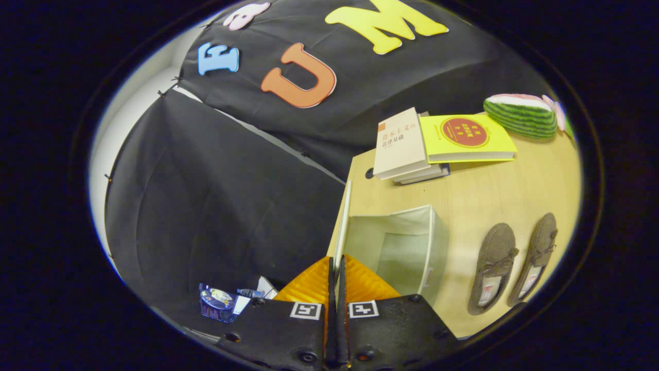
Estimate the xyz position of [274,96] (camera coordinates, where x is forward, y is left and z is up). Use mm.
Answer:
(683, 304, 528)

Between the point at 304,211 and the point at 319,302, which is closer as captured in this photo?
the point at 319,302

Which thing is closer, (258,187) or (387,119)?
(387,119)

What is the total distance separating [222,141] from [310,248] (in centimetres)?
93.3

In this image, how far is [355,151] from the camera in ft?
2.835

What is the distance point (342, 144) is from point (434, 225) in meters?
0.711

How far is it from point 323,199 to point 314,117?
56.7 centimetres

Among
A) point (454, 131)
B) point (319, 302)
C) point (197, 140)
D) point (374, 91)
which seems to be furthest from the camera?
point (197, 140)

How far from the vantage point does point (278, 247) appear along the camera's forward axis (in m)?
0.897

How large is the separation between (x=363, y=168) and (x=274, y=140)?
1.974 feet

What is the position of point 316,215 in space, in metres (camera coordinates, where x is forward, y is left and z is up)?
(1.018, 0.112, -0.204)

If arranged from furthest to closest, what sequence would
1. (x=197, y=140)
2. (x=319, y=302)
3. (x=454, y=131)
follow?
1. (x=197, y=140)
2. (x=454, y=131)
3. (x=319, y=302)

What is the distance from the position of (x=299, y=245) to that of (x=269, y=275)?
0.324m

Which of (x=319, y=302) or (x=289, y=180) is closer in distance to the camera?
(x=319, y=302)

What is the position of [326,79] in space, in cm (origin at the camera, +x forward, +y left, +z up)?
(54.2, 3.1, 50.6)

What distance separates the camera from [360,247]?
355 mm

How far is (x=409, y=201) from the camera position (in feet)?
1.533

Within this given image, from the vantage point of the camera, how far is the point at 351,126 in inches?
28.35

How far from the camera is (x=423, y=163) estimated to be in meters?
0.369

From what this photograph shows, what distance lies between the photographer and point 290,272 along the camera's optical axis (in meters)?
0.908

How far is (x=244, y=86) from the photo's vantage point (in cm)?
64.2

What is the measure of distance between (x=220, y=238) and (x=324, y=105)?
97.1 cm

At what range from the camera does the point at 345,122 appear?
28.06 inches
